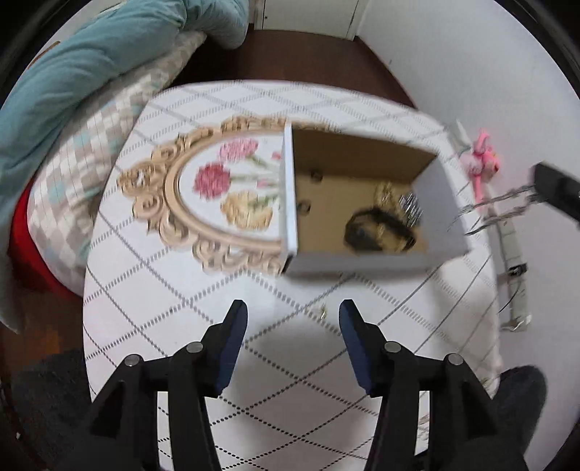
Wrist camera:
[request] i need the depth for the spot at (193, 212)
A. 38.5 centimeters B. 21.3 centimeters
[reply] B.
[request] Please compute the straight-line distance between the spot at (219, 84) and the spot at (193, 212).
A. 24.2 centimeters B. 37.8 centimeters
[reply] A.
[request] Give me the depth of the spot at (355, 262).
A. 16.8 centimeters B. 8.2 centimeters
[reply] A.
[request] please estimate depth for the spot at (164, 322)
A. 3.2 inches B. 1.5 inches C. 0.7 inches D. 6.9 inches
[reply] D.
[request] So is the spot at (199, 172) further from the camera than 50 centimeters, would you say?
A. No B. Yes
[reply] A.
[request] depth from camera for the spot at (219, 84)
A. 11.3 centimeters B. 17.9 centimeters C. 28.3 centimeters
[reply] C.
